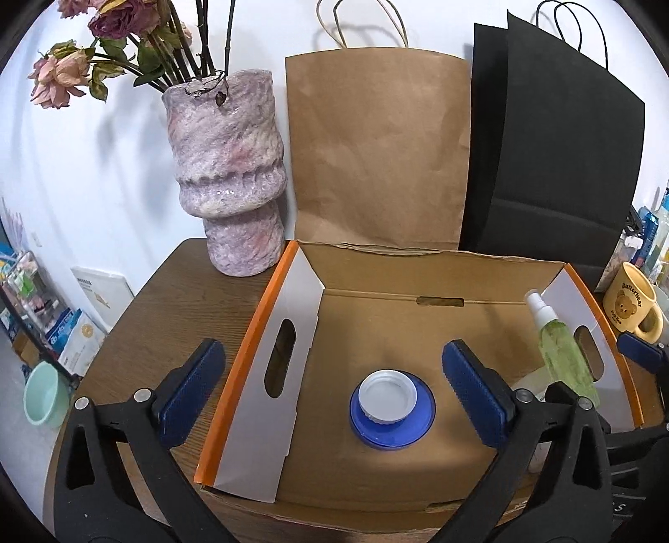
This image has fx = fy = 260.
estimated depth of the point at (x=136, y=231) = 43.6 centimetres
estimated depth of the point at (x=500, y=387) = 6.4 centimetres
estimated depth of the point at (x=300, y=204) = 31.1 centimetres
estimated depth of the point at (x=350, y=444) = 15.6 centimetres
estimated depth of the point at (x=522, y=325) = 23.2 centimetres
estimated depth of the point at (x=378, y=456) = 14.7 centimetres
